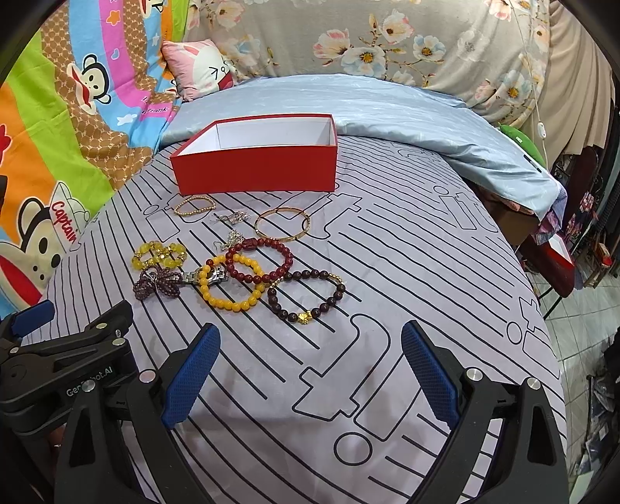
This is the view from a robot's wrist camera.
Operator: What's the camera depth reading for the light blue quilt seen at column 387, row 113 (inches)?
Robot: 21 inches
Operator: The watch seen at column 211, row 274 and the spot at pixel column 317, row 242: which is further from the camera?
Robot: the spot at pixel column 317, row 242
Operator: The open red box seen at column 256, row 168 is how far from the camera (inches)?
Robot: 11 inches
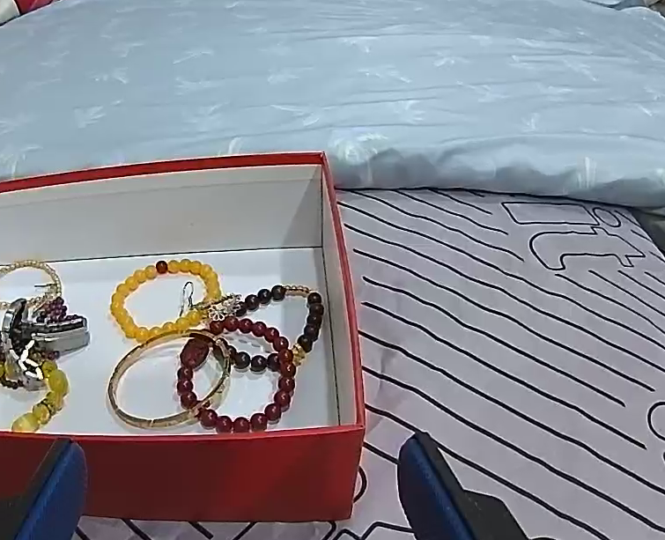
Operator: What's the camera depth reading for the spot at pixel column 299, row 366 (inches)?
Robot: 10 inches
Operator: The box seen at column 151, row 476 and the light blue quilt seen at column 372, row 70: which is further from the camera?
Robot: the light blue quilt
Operator: The spot at pixel column 436, row 358 is how far from the camera (inches)?
Robot: 11 inches
